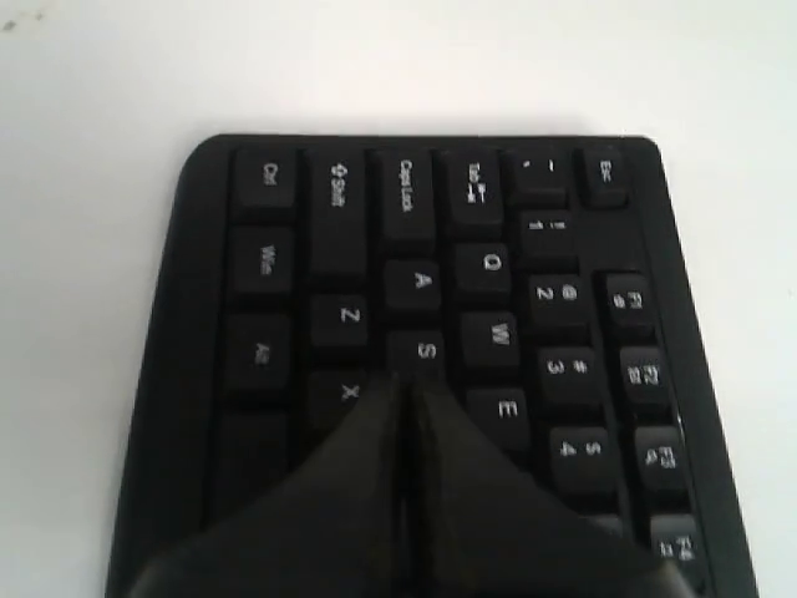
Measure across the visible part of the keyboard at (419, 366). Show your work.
Physical size ≈ 14.1 cm
Edge pixels: (142, 366), (706, 366)
Apparent size = 706 - 142 = 564 px
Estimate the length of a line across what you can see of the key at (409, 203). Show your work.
Physical size ≈ 1.4 cm
Edge pixels: (381, 205), (434, 202)
Apparent size = √((434 - 381)² + (205 - 202)²) = 53 px
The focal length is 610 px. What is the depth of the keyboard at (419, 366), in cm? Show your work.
Depth = focal length × physical size / apparent size = 610 × 14.1 / 564 = 15.2 cm
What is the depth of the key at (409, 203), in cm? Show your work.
Depth = focal length × physical size / apparent size = 610 × 1.4 / 53 = 16.1 cm
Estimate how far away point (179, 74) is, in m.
0.196
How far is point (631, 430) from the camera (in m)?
0.147
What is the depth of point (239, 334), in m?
0.150
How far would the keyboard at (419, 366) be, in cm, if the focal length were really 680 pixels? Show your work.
Depth = focal length × physical size / apparent size = 680 × 14.1 / 564 = 17.0 cm
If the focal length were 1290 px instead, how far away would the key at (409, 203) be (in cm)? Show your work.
Depth = focal length × physical size / apparent size = 1290 × 1.4 / 53 = 34.1 cm
